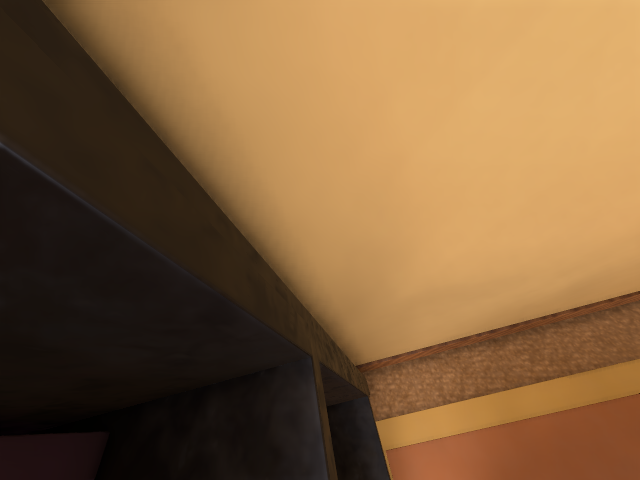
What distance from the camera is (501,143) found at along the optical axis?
19.3 cm

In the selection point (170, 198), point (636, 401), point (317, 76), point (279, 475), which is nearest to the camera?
point (170, 198)

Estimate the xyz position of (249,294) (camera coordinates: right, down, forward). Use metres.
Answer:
(-0.048, 0.037, 0.155)

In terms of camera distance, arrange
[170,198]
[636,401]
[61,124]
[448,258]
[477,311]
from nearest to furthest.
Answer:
[61,124], [170,198], [448,258], [477,311], [636,401]

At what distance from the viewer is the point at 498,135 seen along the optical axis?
0.19m

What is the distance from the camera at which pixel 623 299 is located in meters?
0.68

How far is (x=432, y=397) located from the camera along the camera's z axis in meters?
0.73

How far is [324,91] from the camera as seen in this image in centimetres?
14.1

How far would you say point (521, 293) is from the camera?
1.643ft

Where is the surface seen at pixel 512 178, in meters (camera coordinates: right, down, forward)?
(0.192, -0.061, 0.227)

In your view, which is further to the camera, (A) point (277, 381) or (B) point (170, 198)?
(A) point (277, 381)

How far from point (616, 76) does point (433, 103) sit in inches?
5.56

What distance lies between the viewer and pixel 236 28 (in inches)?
4.46

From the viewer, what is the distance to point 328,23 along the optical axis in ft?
0.39

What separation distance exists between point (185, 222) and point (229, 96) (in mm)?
80

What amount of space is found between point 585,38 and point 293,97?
18.9 cm

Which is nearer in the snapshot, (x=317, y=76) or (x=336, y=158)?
(x=317, y=76)

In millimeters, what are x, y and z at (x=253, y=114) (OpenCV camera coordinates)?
(-42, -79, 143)

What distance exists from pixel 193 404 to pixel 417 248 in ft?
1.06

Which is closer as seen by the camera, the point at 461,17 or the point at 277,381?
the point at 461,17

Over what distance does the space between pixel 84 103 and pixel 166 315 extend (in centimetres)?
10.6

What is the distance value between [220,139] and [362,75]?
9.9 cm

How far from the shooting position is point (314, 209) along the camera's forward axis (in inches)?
8.32
